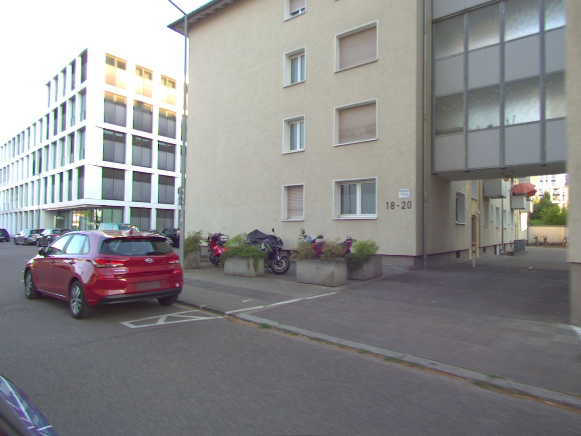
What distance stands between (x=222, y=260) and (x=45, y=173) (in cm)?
3875

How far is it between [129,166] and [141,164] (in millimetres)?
1360

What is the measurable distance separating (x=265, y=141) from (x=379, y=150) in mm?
5376

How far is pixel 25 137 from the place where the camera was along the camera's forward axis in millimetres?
47143

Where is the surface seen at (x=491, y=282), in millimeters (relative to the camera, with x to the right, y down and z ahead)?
(4812, 1498, 8517)

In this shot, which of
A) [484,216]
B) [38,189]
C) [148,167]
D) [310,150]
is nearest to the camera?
[310,150]

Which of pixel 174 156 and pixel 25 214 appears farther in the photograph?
pixel 25 214

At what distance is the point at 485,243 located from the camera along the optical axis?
2060cm

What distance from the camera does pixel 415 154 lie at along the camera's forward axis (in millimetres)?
11726

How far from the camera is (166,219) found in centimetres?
3851

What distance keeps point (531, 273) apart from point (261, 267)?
8.21 metres

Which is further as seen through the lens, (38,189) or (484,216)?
(38,189)

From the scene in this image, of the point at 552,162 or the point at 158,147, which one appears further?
the point at 158,147

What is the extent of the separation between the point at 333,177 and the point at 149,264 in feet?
28.4

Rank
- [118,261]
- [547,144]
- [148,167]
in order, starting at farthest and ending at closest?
[148,167], [547,144], [118,261]

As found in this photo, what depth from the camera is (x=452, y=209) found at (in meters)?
15.1

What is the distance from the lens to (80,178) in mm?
34288

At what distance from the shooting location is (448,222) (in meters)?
14.6

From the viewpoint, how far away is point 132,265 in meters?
6.15

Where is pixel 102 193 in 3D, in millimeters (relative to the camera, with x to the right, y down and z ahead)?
(-17012, -2183, 33467)

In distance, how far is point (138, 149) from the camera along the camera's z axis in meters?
36.1

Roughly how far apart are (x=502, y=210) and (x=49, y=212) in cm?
4360

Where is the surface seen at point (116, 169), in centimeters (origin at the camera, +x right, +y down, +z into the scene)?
(-1612, -433, 3418)
